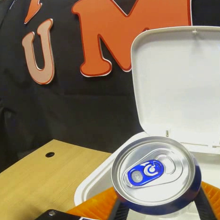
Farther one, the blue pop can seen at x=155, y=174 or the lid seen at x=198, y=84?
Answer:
lid
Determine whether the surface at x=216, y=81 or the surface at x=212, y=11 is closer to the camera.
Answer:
surface at x=216, y=81
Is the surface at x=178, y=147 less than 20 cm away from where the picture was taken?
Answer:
yes
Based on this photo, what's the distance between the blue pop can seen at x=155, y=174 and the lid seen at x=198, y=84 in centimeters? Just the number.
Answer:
14.2
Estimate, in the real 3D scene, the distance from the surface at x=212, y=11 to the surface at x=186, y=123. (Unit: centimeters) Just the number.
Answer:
27.4
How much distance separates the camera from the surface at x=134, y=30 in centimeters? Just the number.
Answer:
29.8
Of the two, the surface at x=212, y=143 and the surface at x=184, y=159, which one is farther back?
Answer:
surface at x=212, y=143
